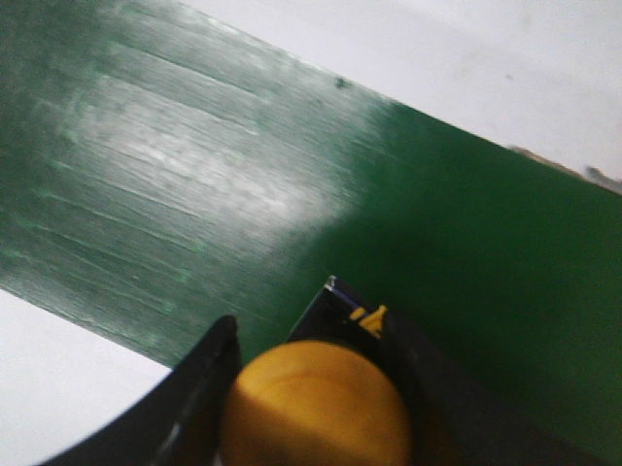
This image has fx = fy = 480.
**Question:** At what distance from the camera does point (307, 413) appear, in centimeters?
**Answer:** ~9.2 cm

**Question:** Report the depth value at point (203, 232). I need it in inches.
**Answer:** ~8.3 in

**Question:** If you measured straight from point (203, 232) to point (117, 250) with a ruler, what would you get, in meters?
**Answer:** ~0.039 m

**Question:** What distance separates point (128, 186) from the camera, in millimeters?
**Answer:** ~212 mm

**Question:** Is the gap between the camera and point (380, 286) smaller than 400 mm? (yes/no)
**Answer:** yes

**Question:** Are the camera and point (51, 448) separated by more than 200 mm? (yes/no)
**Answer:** yes

